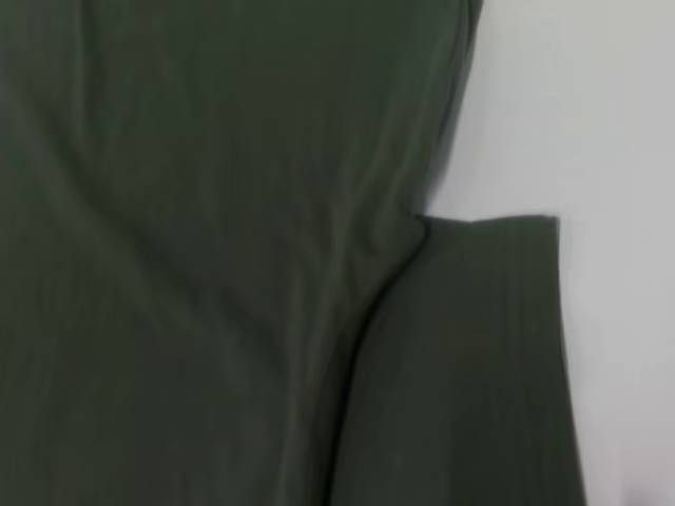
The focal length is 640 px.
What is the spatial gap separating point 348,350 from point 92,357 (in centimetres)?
14.9

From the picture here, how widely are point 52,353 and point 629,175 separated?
0.30m

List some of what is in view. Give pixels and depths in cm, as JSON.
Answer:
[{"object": "shirt", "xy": [211, 263], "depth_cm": 32.3}]

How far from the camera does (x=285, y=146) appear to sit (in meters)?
0.33

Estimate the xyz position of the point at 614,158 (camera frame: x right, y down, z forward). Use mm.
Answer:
(107, -38, 256)

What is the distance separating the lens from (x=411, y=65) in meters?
0.31

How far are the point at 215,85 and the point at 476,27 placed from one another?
5.93 inches

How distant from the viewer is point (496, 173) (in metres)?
0.28

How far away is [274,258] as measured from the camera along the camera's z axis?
1.007 ft

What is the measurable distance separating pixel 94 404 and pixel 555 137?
0.25 meters

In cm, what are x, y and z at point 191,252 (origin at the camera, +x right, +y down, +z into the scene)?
(-7.9, -0.1, 33.1)

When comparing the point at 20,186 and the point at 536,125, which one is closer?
the point at 536,125

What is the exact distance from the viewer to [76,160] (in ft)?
1.30

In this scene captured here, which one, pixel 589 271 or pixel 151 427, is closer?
pixel 589 271

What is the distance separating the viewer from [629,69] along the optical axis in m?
0.27

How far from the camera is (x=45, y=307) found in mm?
366

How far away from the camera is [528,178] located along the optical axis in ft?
0.88

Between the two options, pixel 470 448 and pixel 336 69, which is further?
pixel 336 69
